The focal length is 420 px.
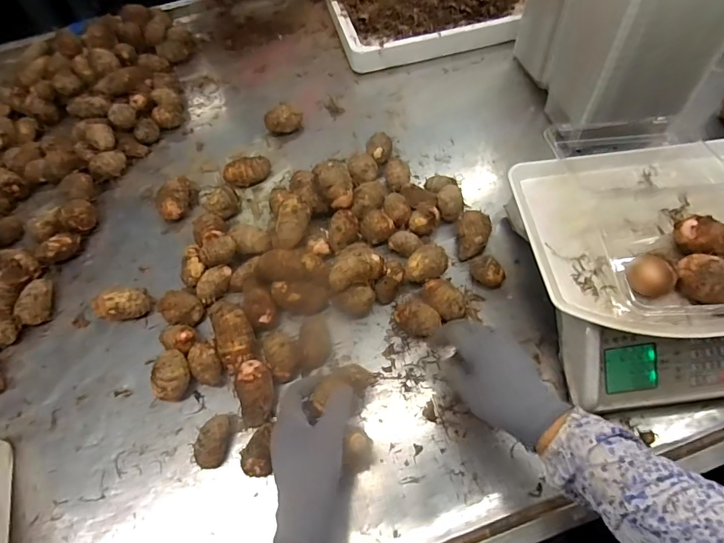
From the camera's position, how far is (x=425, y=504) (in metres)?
0.47

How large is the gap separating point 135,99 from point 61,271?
337mm

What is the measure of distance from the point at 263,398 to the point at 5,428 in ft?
1.12

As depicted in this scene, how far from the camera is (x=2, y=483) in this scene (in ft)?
1.58

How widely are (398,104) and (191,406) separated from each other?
60.4 centimetres

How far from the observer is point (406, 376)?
536 mm

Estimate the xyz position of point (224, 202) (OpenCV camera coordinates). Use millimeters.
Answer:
(-206, -104, 628)

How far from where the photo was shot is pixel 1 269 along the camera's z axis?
1.939ft

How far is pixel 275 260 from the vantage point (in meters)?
0.54

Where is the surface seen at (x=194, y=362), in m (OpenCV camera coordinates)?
(-0.207, 0.112, 0.520)

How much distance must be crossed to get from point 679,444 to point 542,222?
29.2 centimetres

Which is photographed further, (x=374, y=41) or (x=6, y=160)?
(x=374, y=41)

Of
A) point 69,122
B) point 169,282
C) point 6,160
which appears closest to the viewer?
point 169,282

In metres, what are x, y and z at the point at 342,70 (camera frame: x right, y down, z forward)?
(-0.039, -0.400, 0.826)

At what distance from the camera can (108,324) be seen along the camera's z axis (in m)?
0.59

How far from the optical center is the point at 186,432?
0.52 meters

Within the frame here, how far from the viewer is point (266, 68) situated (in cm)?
81.4

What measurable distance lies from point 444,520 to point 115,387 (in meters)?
0.44

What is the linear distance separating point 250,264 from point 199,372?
6.05 inches

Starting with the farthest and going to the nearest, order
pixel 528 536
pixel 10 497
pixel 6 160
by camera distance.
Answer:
pixel 6 160 → pixel 10 497 → pixel 528 536

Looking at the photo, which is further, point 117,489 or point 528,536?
point 117,489

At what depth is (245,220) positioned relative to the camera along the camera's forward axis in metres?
0.66

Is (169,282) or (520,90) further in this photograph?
(520,90)
